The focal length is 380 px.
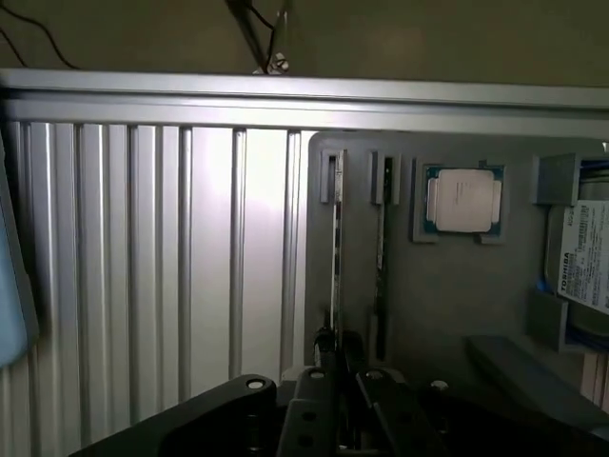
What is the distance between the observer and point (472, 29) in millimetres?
1094

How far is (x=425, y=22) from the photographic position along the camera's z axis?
3.589 feet

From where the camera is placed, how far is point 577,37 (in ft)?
3.565

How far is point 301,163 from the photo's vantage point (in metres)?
0.271

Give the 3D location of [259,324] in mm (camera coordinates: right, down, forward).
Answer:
(-34, 70, 285)

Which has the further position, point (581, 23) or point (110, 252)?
point (581, 23)

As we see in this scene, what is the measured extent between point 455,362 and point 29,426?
1.093ft

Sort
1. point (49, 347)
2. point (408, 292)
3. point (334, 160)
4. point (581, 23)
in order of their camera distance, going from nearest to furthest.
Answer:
point (334, 160) → point (408, 292) → point (49, 347) → point (581, 23)

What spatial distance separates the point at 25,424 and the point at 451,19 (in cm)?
129.6

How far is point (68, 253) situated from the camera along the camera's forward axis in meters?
0.281

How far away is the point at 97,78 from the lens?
267 millimetres

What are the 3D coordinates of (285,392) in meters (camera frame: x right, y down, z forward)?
(-0.005, 0.046, 0.107)

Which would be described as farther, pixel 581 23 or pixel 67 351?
pixel 581 23

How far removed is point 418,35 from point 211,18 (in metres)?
0.613

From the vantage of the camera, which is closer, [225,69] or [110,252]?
[110,252]

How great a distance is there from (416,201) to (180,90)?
0.184 m

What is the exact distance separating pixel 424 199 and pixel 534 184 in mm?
80

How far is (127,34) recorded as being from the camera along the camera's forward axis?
1.106 m

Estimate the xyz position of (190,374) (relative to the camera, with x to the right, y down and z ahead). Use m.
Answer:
(-0.088, 0.110, 0.289)

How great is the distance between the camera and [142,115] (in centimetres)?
26.9

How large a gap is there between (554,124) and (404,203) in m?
0.122

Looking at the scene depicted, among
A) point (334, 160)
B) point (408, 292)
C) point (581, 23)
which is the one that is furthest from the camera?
point (581, 23)

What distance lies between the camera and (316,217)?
0.264 m
